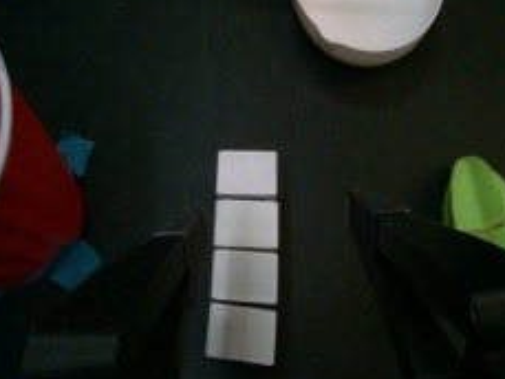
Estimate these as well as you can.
**If you faced the camera, which of your ears, left or right, would be farther from the red plastic cup at pixel column 20, row 183?**
left

**If the sushi roll at pixel column 245, row 254 and the red plastic cup at pixel column 20, row 183 swapped places, which way would the sushi roll at pixel column 245, row 254 have to move across the image, left or right?**
left

**If a gradient fades the image to black at its bottom edge, which of the sushi roll at pixel column 245, row 254 or the red plastic cup at pixel column 20, row 183 would be dimmed more?**
the sushi roll

